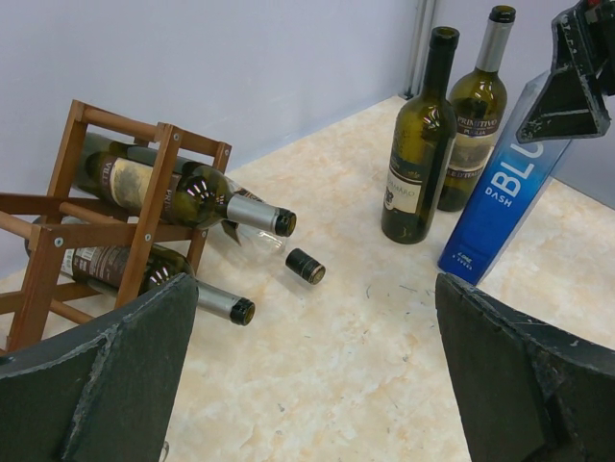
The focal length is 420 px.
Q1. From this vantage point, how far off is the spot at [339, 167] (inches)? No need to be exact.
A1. about 29 in

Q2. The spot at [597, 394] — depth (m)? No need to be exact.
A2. about 0.06 m

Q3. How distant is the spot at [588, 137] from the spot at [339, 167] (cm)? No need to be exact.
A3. about 44 cm

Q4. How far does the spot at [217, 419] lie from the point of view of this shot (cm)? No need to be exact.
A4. about 45 cm

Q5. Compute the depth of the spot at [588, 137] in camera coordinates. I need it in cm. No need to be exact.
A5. about 34 cm

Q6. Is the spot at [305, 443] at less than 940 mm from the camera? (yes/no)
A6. yes

